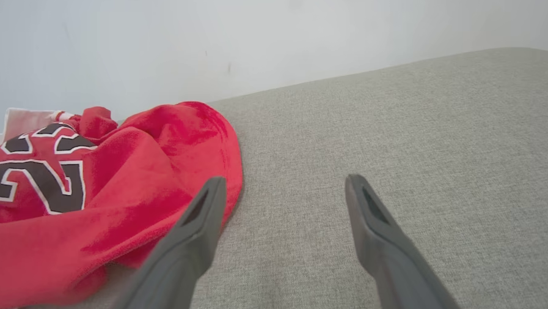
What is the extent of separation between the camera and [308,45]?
1.821 feet

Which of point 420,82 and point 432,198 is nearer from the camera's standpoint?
point 432,198

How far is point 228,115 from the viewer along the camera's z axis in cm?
36.5

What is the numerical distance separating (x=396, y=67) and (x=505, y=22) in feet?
0.960

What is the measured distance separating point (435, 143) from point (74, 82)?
0.665 m

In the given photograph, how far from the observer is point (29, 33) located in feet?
1.891

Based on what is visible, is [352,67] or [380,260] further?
[352,67]

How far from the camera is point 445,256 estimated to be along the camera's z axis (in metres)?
0.153

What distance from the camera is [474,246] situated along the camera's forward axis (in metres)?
0.153

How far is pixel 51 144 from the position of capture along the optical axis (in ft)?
0.787

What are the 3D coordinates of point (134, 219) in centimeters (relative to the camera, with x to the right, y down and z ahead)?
(-8.6, 4.0, 18.7)

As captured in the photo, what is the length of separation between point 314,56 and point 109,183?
0.448 meters

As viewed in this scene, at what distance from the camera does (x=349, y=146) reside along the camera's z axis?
24.8 cm

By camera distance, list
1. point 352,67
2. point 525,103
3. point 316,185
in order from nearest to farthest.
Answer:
point 316,185 → point 525,103 → point 352,67

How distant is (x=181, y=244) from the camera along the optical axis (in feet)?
0.263

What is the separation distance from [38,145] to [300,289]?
226mm

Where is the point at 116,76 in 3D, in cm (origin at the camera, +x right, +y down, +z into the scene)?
(-30.3, -15.1, 60.8)

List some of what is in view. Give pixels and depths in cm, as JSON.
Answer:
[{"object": "garment", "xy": [58, 221], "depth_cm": 17.8}]
